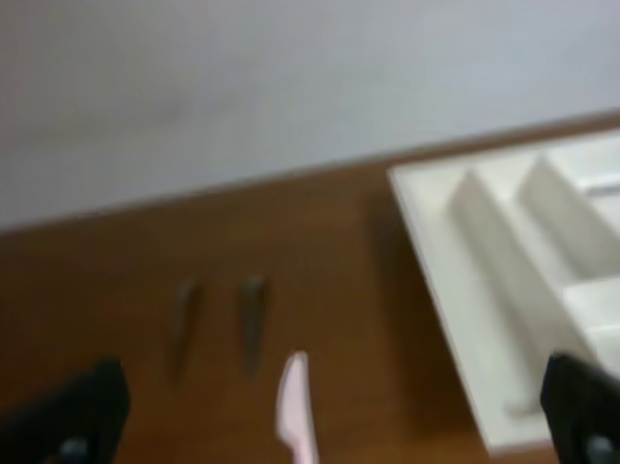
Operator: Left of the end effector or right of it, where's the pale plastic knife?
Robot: Left.
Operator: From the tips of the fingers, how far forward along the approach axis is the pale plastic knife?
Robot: 6.1 inches.
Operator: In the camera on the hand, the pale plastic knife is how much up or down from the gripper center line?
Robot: 8.5 inches down.
